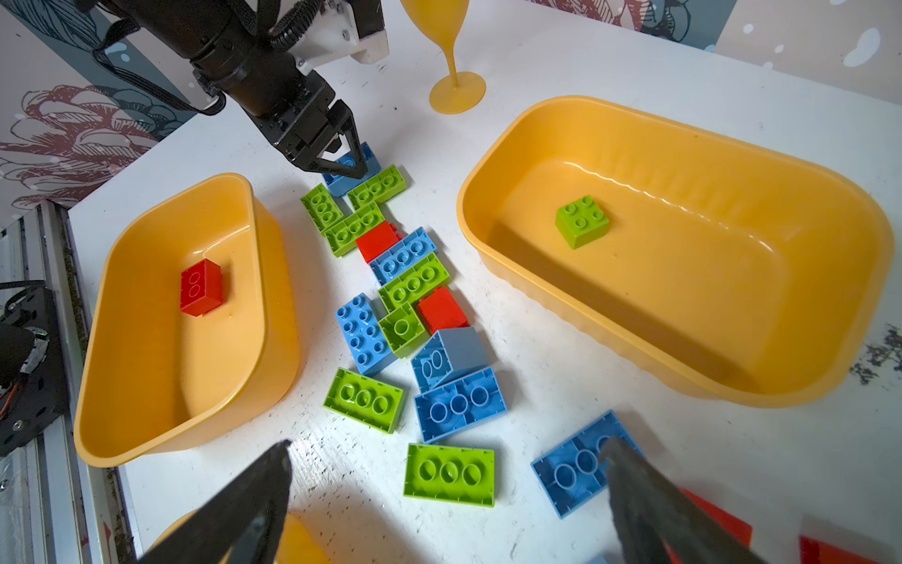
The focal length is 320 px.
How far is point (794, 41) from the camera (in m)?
0.313
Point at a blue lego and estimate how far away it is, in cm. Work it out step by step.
Pixel: (355, 316)
Edges: (348, 303), (380, 371)
Size in the image = √((380 - 348)² + (371 - 303)²) = 75 px
Physical size ≈ 6.6 cm
Distance = focal length × physical size / size in the image = 320 × 6.6 / 75 = 28.2 cm
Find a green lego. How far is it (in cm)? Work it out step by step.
Pixel: (449, 474)
Edges: (406, 470), (494, 479)
Size in the image = √((494 - 406)² + (479 - 470)²) = 88 px
Physical size ≈ 6.4 cm
Distance = focal length × physical size / size in the image = 320 × 6.4 / 88 = 23.3 cm
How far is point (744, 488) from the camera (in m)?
0.195
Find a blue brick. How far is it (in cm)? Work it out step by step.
Pixel: (462, 404)
Edges: (419, 421), (499, 389)
Size in the image = √((499 - 419)² + (421 - 389)²) = 86 px
Physical size ≈ 6.3 cm
Distance = focal length × physical size / size in the image = 320 × 6.3 / 86 = 23.4 cm
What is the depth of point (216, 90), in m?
0.235
